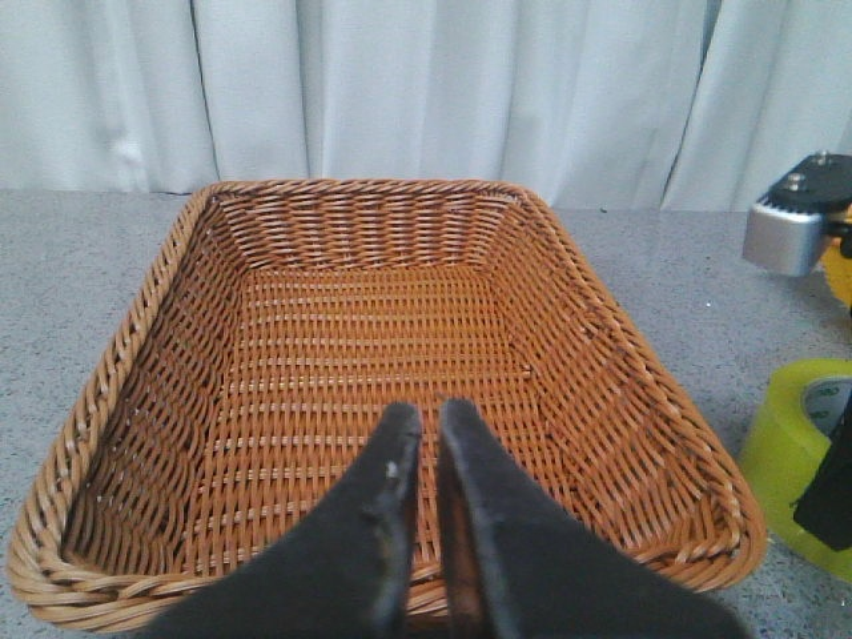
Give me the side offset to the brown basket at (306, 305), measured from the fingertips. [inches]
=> 2.9 inches left
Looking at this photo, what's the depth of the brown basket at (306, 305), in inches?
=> 16.9 inches
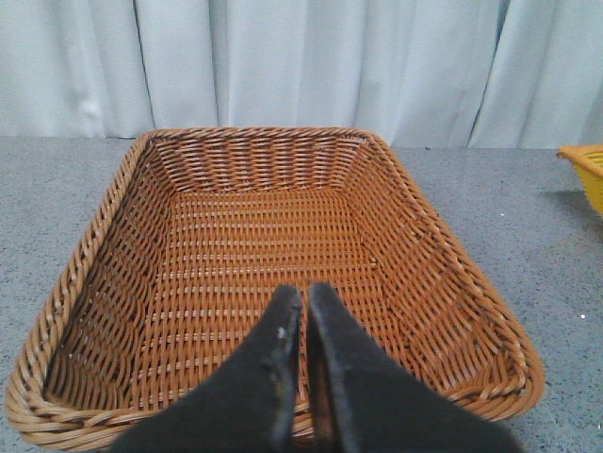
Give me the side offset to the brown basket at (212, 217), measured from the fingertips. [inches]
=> 3.1 inches left
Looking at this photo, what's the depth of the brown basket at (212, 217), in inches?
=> 16.8 inches
